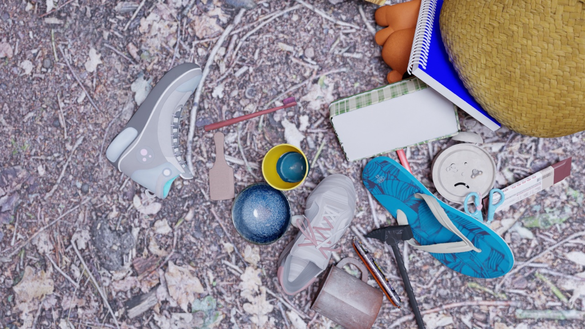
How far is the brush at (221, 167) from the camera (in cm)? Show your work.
Edge pixels: (220, 131), (220, 200)
Real size across the line of sight ≈ 13.6 cm
Size in the image = 200 - 131 = 69 px
Focal length ≈ 420 px
Depth = focal length × real size / size in the image = 420 × 13.6 / 69 = 82.8 cm
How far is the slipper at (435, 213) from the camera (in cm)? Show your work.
Edge pixels: (362, 172), (507, 273)
Real size across the line of sight ≈ 30.6 cm
Size in the image = √((507 - 362)² + (273 - 172)²) = 177 px
Depth = focal length × real size / size in the image = 420 × 30.6 / 177 = 72.6 cm
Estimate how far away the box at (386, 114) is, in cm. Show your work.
Edge pixels: (336, 135), (454, 104)
Real size across the line of sight ≈ 21.0 cm
Size in the image = √((454 - 336)² + (135 - 104)²) = 122 px
Depth = focal length × real size / size in the image = 420 × 21.0 / 122 = 72.3 cm
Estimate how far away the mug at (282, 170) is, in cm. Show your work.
Edge pixels: (261, 167), (309, 167)
Real size across the line of sight ≈ 8.6 cm
Size in the image = 309 - 261 = 48 px
Depth = focal length × real size / size in the image = 420 × 8.6 / 48 = 75.2 cm
